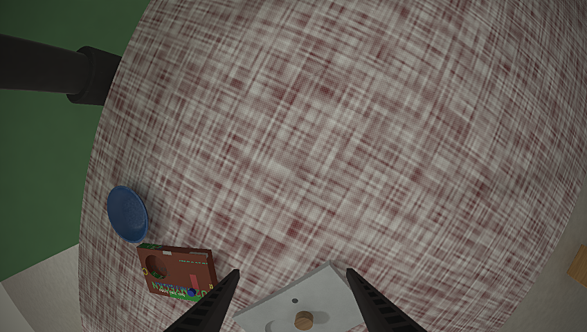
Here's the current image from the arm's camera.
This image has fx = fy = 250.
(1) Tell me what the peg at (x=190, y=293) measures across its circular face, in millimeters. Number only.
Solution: 10
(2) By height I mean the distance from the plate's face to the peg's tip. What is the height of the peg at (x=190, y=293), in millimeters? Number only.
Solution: 6
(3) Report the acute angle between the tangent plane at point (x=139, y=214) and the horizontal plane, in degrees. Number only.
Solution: 0
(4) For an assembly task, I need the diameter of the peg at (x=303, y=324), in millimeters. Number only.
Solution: 22
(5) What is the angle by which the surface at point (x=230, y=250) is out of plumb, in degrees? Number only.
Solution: 90
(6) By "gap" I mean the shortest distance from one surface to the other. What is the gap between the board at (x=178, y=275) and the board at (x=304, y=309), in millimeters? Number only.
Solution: 28
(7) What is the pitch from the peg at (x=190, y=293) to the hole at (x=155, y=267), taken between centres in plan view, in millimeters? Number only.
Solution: 60
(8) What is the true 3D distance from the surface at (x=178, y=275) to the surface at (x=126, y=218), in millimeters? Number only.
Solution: 111
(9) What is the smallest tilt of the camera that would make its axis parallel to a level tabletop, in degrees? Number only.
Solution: 80
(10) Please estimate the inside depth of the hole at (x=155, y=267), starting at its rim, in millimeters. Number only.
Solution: 9
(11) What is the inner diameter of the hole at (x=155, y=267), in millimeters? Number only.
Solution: 37
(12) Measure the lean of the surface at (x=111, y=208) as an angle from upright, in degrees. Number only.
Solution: 38
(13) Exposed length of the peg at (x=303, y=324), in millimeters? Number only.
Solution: 13
